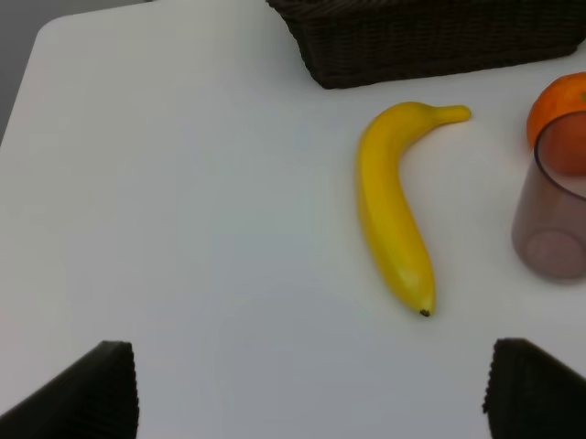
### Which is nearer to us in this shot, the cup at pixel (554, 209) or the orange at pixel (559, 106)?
The cup

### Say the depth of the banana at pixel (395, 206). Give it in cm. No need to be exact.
40 cm

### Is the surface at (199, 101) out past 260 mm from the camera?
Yes

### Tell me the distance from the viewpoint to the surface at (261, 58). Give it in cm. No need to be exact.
56 cm

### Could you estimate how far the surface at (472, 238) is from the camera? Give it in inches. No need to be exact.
16 in

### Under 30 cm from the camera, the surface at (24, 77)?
No

